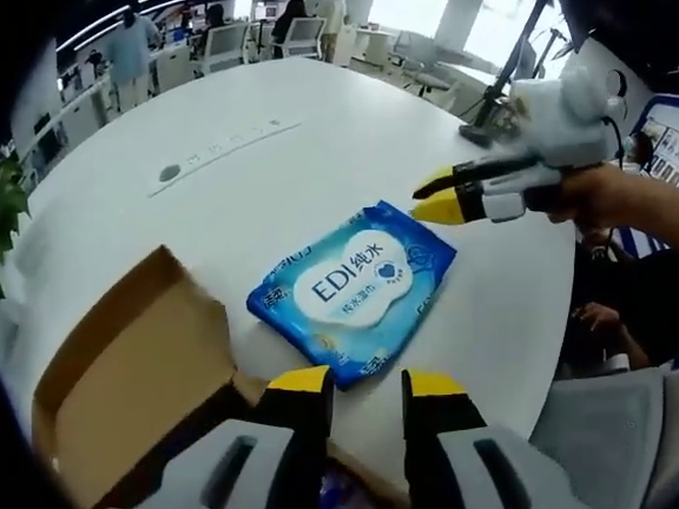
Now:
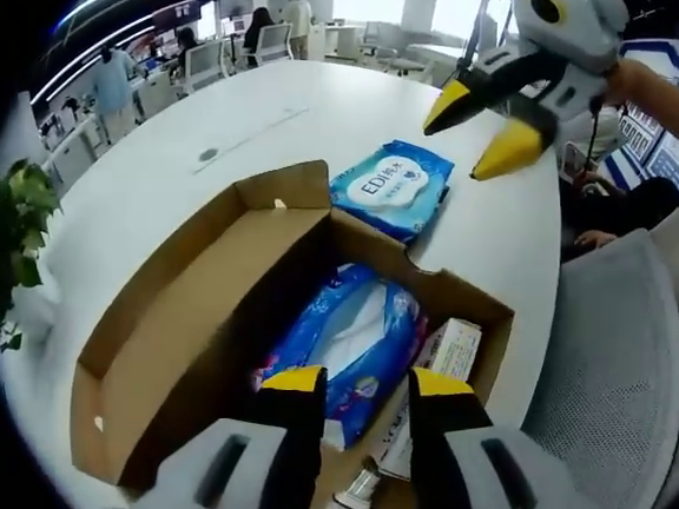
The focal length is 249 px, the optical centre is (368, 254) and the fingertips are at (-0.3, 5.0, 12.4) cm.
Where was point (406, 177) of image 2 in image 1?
[381, 274]
